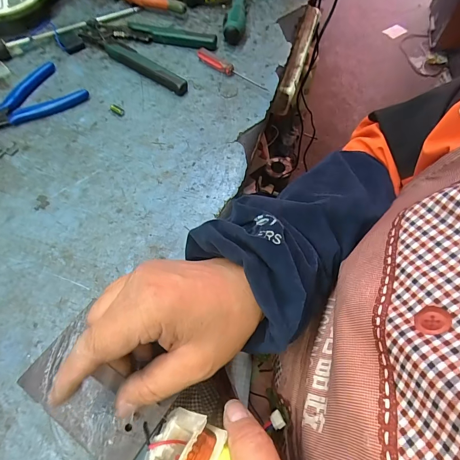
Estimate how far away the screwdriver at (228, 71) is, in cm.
42.1
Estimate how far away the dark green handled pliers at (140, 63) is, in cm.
44.2
